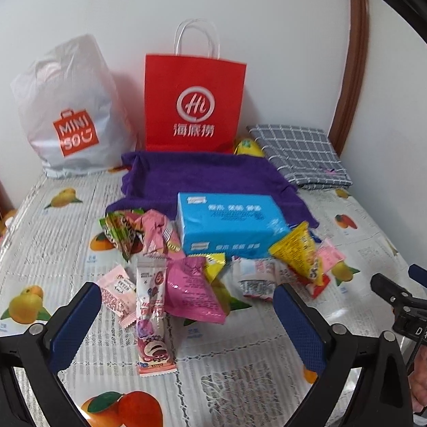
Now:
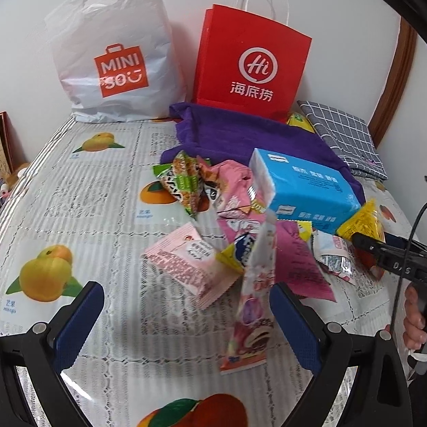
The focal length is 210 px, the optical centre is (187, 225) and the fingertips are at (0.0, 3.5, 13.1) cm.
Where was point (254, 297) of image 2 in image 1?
[142, 320]
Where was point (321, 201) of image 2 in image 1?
[234, 234]
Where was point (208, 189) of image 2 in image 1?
[139, 234]
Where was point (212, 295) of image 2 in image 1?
[130, 318]
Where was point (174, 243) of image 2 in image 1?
[108, 281]
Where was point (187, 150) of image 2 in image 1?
[123, 203]
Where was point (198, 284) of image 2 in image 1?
[120, 310]
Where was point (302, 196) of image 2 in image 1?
[212, 233]
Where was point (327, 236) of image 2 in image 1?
[249, 262]
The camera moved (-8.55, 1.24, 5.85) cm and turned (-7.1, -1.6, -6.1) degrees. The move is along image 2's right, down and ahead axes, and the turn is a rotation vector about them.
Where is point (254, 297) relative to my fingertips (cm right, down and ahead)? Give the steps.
Same point in image 1: (142, 320)
Lens distortion: too large to triangulate
Depth ~ 12.3 cm
Right of the camera ~ 4.2 cm
Down from the camera ~ 4.6 cm
From the fingertips = (right, down, depth) - fingertips = (4.2, 4.6, 12.3) - (0.0, 3.5, 13.1) = (4.2, 1.1, -0.8) cm
Between the fingers? maybe
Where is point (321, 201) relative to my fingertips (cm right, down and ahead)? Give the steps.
Same point in image 1: (234, 234)
Lens distortion: too large to triangulate
Depth ~ 20.4 cm
Right of the camera ~ 15.2 cm
Down from the camera ~ -2.7 cm
From the fingertips = (right, down, depth) - fingertips = (15.2, -2.7, 20.4) - (0.0, 3.5, 13.1) = (15.2, -6.2, 7.3) cm
Between the fingers? no
